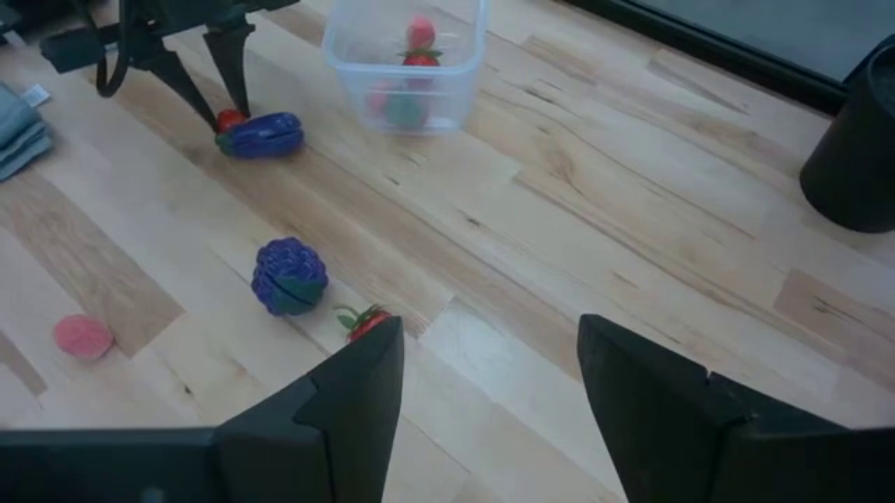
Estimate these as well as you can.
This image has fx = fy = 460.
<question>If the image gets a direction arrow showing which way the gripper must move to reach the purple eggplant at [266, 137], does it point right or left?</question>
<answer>left</answer>
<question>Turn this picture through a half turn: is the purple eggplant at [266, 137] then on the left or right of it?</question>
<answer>right</answer>
